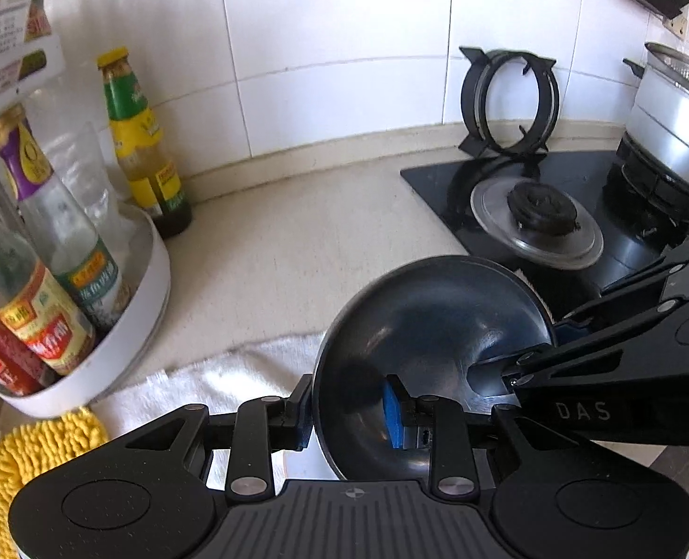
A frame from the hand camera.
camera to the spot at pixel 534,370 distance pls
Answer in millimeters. 109 millimeters
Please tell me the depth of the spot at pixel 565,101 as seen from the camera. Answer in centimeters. 57.4 centimeters
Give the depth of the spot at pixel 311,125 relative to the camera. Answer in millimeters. 484 millimeters
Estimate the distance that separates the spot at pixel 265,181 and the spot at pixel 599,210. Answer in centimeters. 52.4 centimeters
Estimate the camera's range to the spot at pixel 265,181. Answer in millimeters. 509 millimeters
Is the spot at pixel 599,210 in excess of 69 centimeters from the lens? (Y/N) N
